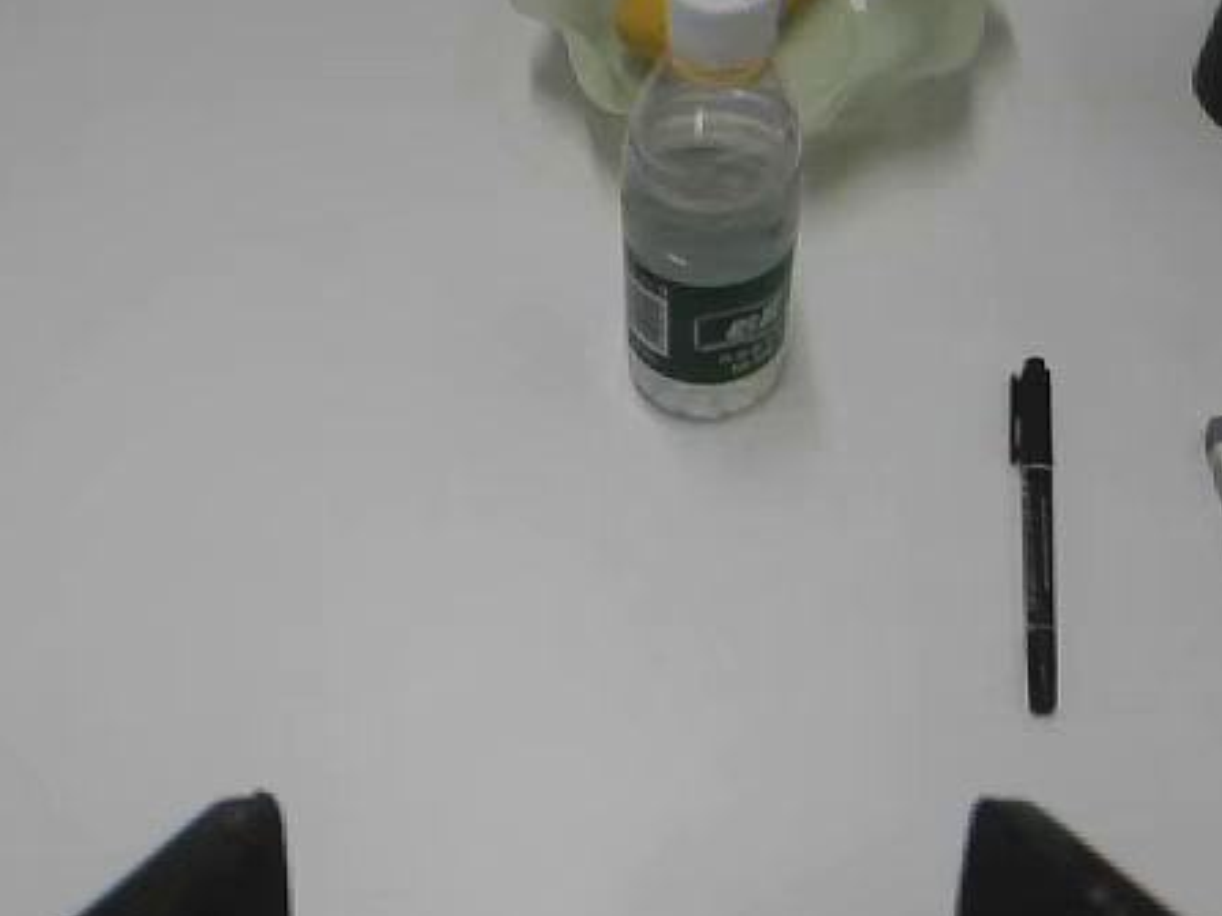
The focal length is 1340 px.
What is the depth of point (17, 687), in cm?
46.2
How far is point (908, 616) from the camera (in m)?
0.454
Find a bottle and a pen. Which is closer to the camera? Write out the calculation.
Bottle: pixel (714, 146), depth ≈ 40.7 cm
Pen: pixel (1032, 389), depth ≈ 49.1 cm
Comparison: 40.7 < 49.1
Closer: bottle
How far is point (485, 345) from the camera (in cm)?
52.9
